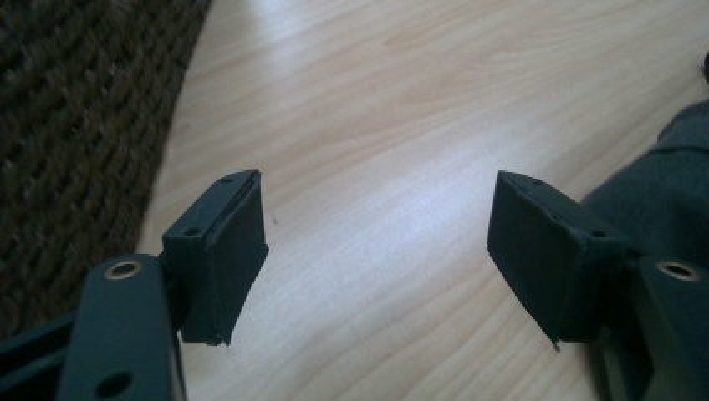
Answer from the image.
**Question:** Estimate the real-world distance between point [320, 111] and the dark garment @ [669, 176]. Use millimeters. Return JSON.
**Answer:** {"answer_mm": 188}

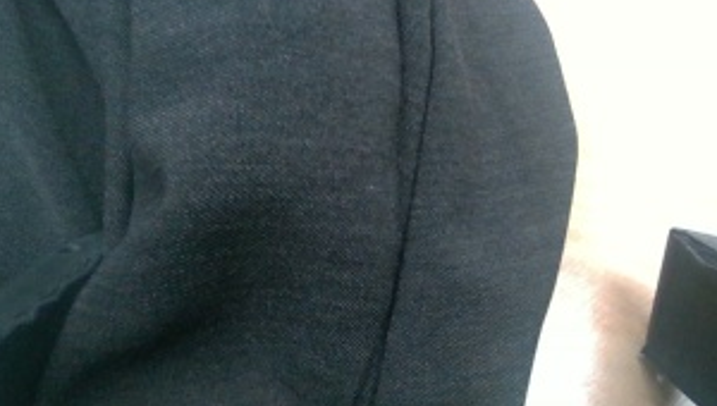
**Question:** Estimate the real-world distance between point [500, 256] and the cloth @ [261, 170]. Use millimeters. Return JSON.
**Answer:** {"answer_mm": 39}

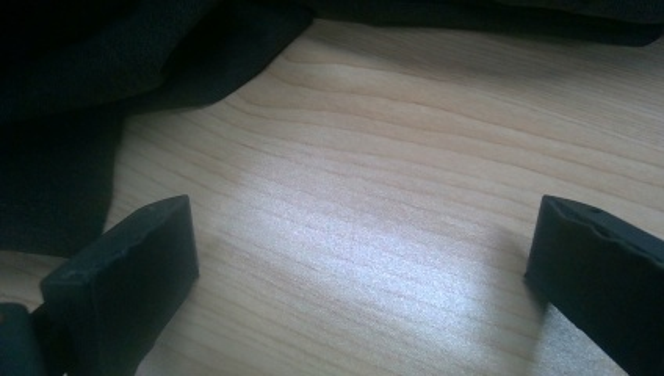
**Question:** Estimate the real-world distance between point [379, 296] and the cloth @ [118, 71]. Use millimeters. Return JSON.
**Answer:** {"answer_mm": 94}

